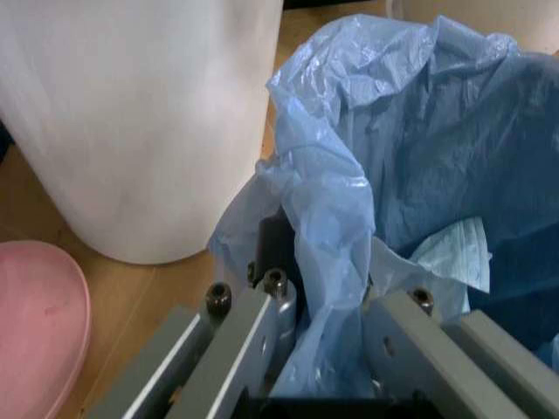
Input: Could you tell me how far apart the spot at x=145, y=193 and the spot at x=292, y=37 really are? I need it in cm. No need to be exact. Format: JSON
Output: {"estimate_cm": 63}
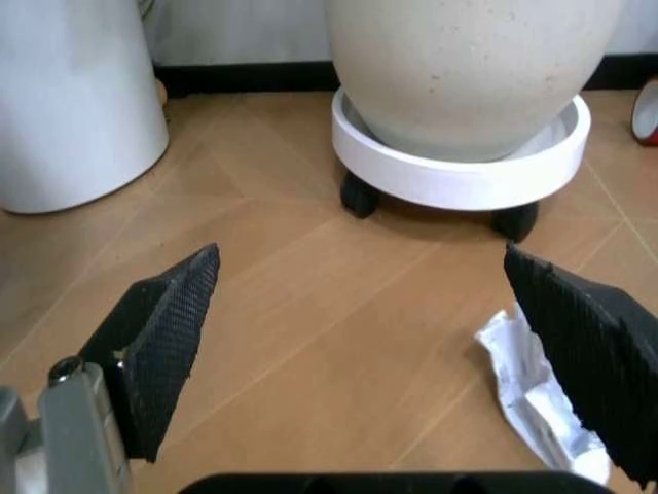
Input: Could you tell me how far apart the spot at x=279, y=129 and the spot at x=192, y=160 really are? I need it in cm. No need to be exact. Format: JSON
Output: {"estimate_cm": 20}
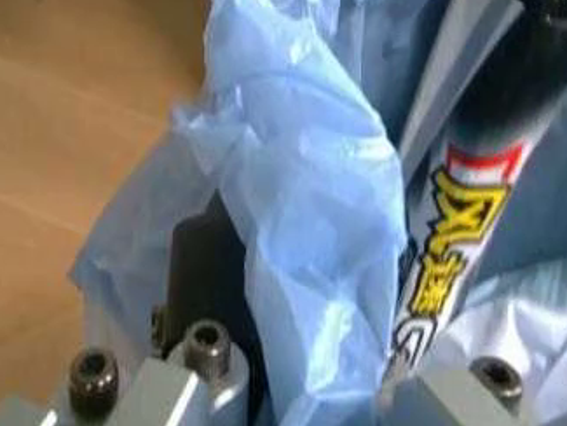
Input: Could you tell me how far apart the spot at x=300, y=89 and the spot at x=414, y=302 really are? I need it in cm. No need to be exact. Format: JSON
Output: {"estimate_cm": 10}
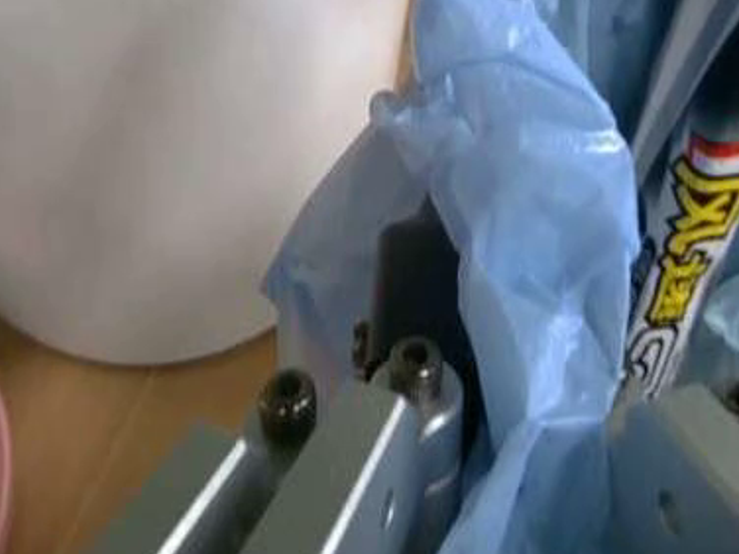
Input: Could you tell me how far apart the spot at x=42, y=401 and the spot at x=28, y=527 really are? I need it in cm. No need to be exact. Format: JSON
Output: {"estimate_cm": 6}
